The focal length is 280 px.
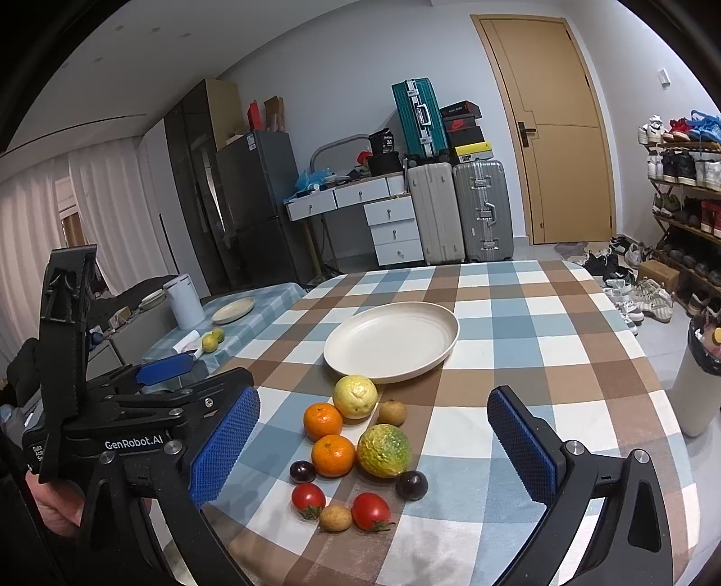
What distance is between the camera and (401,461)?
0.202 m

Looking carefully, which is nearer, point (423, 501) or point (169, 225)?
point (423, 501)

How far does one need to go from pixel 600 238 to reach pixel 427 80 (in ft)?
6.766

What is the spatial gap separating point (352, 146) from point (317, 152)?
1.120 ft

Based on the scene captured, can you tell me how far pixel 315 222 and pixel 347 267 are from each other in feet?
1.723

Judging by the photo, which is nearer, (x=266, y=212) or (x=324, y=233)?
(x=266, y=212)

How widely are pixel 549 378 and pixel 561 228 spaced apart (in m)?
2.441

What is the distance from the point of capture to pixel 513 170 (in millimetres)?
1905

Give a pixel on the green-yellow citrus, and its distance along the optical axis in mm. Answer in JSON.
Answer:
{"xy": [384, 450], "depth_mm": 205}

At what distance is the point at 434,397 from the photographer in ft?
0.989

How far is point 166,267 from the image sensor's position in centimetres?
290.2

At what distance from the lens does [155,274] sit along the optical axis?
276.0 cm

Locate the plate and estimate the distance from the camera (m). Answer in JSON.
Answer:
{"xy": [444, 322], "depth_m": 0.419}

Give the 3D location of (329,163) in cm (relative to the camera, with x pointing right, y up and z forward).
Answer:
(-39.9, 136.7, 227.2)

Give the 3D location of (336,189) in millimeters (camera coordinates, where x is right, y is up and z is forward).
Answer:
(-268, 907, 1906)

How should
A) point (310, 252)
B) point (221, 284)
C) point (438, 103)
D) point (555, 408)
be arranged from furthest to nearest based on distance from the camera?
point (221, 284), point (310, 252), point (438, 103), point (555, 408)

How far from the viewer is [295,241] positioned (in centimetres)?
229.7

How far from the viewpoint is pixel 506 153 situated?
1.851m

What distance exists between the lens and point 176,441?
2.60 inches
